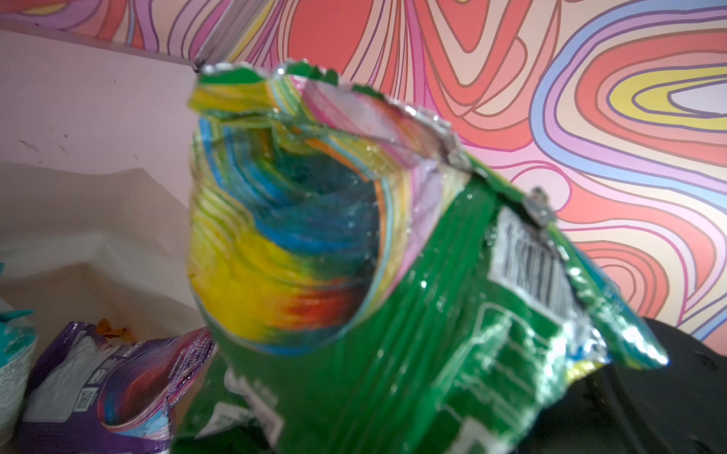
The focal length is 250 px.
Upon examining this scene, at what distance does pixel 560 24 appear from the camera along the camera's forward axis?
379 millimetres

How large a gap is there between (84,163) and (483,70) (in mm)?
611

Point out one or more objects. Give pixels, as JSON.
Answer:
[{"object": "green packet", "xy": [393, 314]}]

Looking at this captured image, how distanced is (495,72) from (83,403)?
0.587 meters

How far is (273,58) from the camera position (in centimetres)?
56.2

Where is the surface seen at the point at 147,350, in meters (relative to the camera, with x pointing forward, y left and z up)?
(0.190, 0.164, -0.090)

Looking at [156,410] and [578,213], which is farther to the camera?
[578,213]

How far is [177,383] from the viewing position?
0.573 feet

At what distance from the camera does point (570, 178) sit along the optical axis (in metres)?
0.430

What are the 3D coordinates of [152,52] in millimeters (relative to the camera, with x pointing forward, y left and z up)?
(506, 427, 318)

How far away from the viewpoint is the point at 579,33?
37.4cm

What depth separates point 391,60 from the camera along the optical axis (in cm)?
47.7

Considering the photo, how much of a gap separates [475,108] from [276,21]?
17.40 inches

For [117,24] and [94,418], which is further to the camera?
[117,24]

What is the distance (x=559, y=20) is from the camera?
0.378 metres

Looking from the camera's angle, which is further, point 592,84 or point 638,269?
point 638,269

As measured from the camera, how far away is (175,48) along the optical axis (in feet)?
1.775

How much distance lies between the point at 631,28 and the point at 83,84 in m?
0.795
